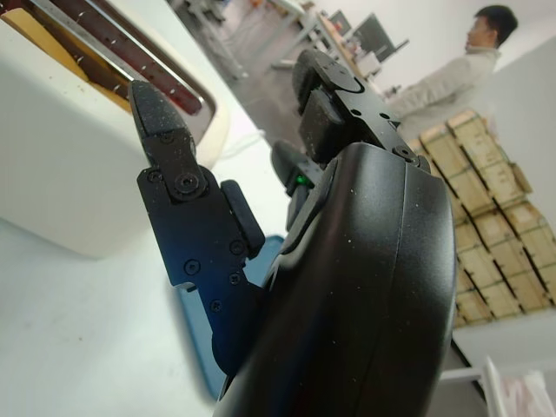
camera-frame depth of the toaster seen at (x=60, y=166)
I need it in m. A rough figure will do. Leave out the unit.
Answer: 0.16
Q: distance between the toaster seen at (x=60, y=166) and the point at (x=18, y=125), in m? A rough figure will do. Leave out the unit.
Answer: 0.03
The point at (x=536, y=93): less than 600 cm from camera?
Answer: Yep
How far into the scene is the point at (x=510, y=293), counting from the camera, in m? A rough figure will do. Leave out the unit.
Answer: 2.86
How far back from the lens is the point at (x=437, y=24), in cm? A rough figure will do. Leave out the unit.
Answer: 287
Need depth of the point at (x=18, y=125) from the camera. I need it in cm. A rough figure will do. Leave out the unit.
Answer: 14
